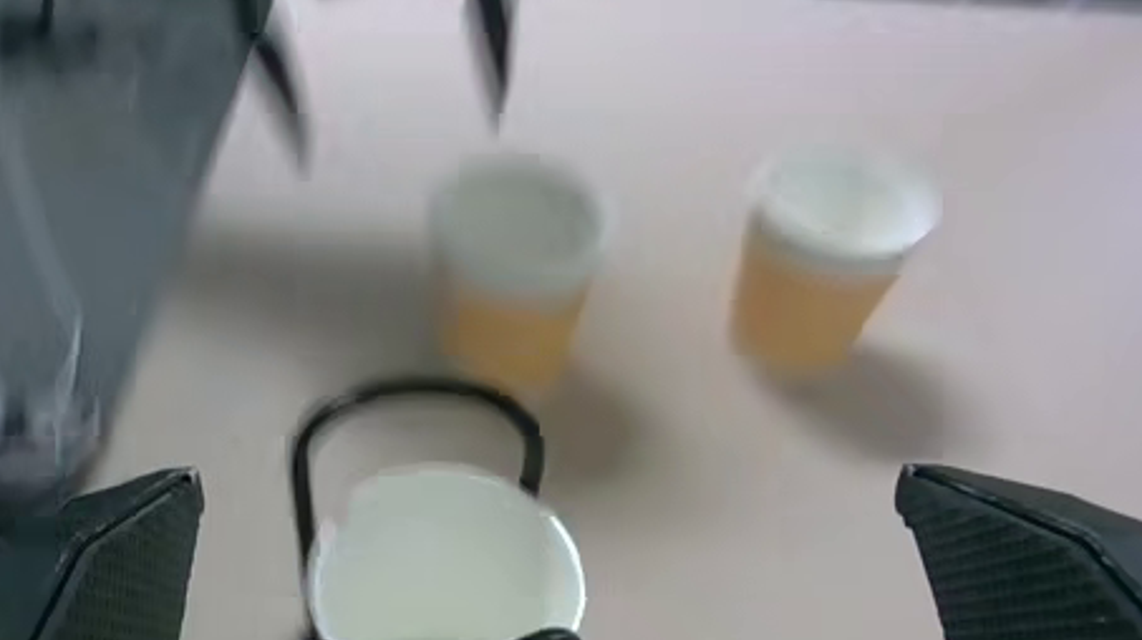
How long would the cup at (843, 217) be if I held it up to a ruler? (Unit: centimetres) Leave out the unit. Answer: 10.1
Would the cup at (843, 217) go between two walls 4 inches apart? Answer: Yes.
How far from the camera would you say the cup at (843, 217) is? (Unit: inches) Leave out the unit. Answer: 17.2
